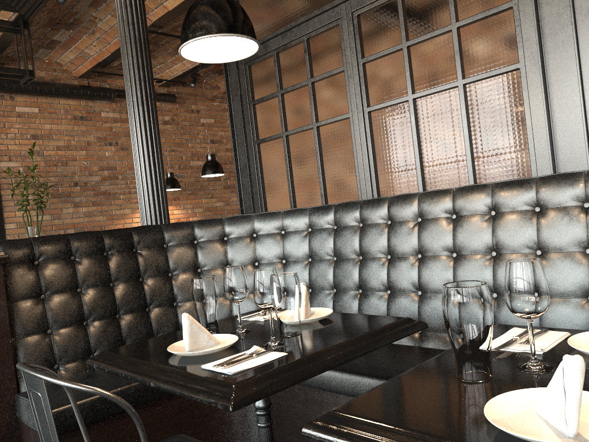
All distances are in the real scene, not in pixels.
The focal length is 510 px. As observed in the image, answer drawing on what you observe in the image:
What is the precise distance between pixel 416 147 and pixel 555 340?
69.8 inches

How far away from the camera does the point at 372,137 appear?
10.4 feet

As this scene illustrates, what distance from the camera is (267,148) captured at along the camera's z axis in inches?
152

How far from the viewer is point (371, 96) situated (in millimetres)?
3138

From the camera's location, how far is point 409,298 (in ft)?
7.94

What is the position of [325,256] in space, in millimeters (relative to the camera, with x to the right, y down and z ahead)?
(175, 200, 2843)

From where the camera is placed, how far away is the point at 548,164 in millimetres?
2411

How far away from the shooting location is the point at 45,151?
6879 mm

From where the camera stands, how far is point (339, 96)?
3322mm

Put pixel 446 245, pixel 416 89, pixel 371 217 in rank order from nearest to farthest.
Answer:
pixel 446 245 → pixel 371 217 → pixel 416 89

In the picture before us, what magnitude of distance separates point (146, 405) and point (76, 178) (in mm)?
5556

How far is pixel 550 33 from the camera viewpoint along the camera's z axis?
7.79 feet

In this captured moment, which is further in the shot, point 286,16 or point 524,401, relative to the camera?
point 286,16

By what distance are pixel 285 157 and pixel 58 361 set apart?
1994 millimetres

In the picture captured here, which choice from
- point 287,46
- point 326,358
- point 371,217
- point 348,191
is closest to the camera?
point 326,358

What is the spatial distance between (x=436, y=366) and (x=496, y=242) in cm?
108

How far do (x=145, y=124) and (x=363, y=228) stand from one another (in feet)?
5.78

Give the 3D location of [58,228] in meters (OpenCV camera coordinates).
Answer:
(-3.20, 0.11, 6.91)

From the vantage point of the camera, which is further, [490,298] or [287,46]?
[287,46]

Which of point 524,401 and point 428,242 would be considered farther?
point 428,242

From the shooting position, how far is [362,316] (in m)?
1.90

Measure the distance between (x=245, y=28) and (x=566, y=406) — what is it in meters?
1.47

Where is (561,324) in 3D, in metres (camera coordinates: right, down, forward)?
(1.01, 0.39, 1.92)
